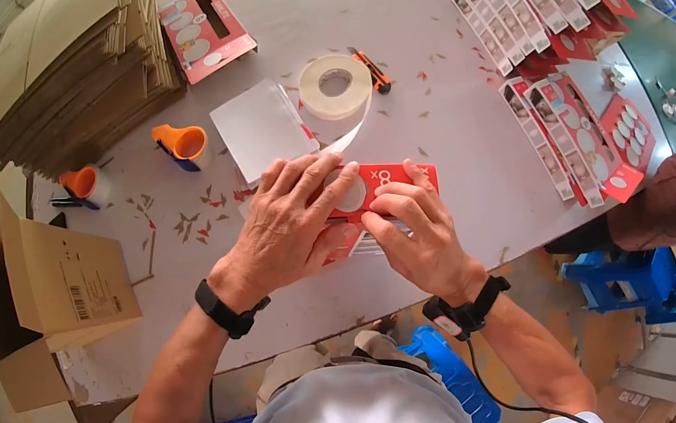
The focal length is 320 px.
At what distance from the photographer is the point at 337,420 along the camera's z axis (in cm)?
26.4

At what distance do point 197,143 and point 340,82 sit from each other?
36.4 cm

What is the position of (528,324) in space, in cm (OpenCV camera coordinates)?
(21.0, 12.4, 28.7)

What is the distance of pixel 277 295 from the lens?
0.62 metres

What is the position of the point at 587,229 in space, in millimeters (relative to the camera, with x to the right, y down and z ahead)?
(1499, 78, 1461)

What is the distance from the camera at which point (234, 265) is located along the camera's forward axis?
31.0 centimetres

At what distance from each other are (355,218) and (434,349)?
89.5 cm

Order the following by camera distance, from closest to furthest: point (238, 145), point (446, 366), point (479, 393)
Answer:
point (238, 145) → point (479, 393) → point (446, 366)

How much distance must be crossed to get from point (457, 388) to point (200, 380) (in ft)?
2.54

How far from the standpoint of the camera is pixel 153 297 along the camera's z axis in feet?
1.95

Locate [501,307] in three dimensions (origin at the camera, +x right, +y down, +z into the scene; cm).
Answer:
(18.0, 10.6, 30.3)

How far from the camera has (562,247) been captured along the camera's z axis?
57.65 inches

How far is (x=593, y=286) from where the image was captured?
1.26m

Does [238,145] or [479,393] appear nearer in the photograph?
[238,145]

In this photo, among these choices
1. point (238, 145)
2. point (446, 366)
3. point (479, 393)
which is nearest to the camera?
point (238, 145)

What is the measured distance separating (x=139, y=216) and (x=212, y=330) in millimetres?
498

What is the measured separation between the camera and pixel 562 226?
2.250 ft

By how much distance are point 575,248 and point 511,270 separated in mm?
493

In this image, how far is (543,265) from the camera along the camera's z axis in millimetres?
1458

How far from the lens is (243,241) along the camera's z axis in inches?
12.55

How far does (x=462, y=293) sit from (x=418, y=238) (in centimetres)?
9.1
